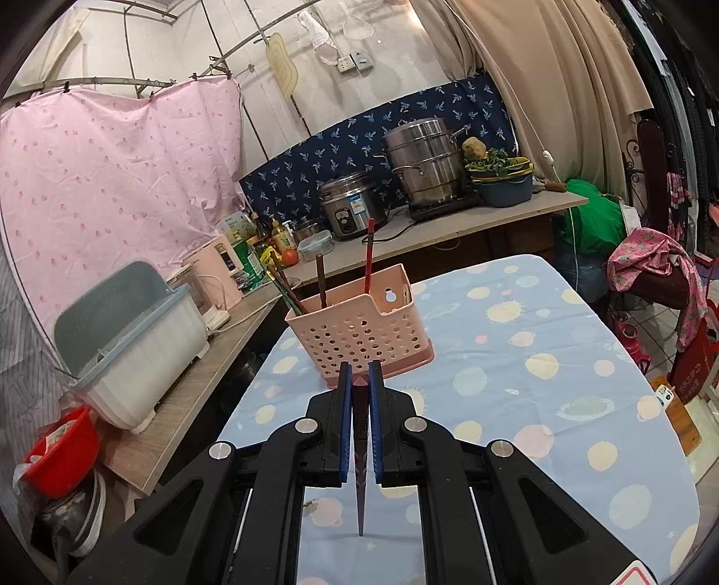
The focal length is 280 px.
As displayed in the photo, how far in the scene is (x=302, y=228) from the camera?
4.268ft

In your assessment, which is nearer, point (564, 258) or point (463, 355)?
point (463, 355)

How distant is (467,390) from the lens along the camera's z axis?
0.333 m

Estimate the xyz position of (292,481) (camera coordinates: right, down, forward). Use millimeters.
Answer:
(-16, 42, 55)

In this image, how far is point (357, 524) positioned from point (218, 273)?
2.884 ft

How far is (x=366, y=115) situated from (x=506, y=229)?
2.747 ft

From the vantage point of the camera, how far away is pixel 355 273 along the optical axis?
952 mm

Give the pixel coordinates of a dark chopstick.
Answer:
[361, 473]

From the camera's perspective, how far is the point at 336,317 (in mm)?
383

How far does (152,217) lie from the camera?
2.558 feet

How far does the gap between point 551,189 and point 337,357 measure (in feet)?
3.239

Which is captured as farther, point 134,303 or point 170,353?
point 134,303

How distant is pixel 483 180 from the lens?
2.629 ft

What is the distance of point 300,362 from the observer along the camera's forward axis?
0.568 meters

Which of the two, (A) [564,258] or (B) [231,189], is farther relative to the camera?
(B) [231,189]

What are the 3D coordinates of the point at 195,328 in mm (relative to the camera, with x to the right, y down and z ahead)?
(-415, 65, 608)

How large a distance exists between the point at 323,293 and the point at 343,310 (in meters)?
0.035

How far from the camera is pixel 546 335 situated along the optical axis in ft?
1.125
